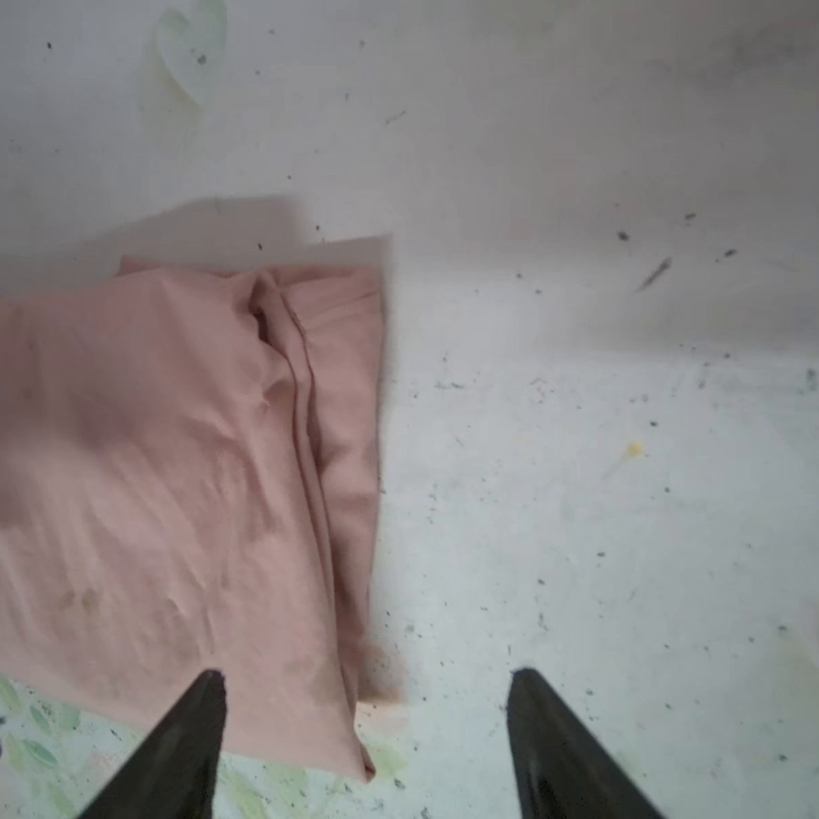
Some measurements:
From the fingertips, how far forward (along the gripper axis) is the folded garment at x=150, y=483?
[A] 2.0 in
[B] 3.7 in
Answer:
[B]
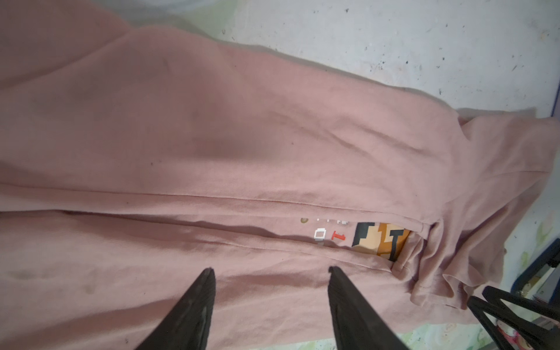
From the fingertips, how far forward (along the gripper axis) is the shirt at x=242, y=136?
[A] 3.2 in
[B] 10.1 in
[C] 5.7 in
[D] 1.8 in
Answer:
[A]
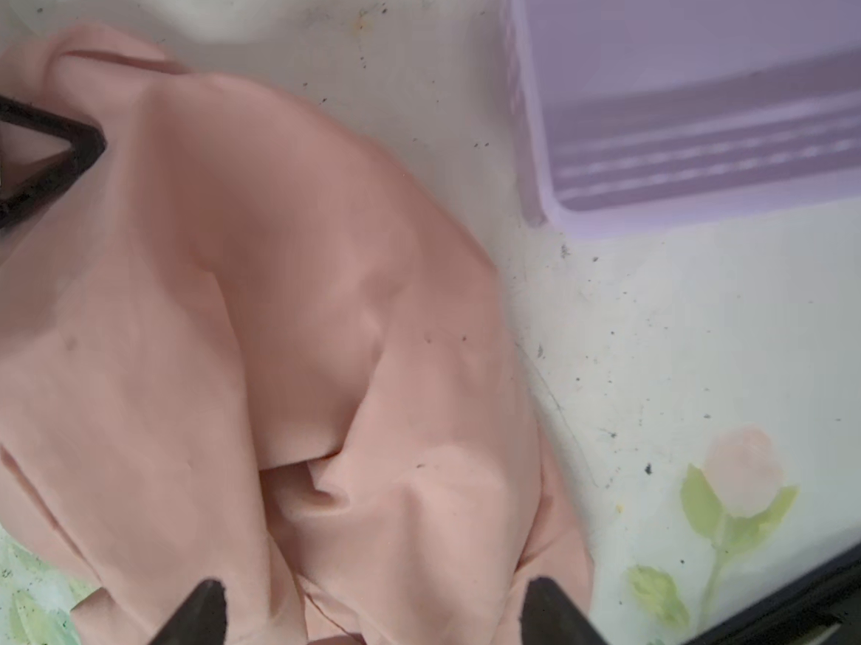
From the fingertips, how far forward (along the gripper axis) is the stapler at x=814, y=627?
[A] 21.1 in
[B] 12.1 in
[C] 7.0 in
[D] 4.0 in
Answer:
[D]
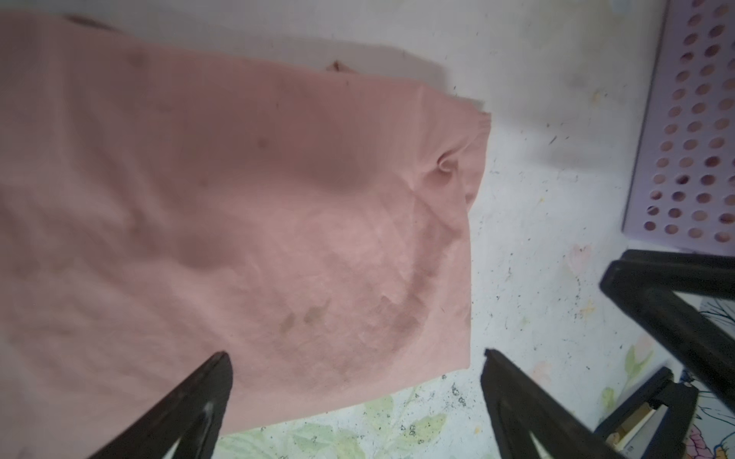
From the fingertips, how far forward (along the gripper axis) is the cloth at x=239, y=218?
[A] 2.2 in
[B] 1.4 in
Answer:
[A]
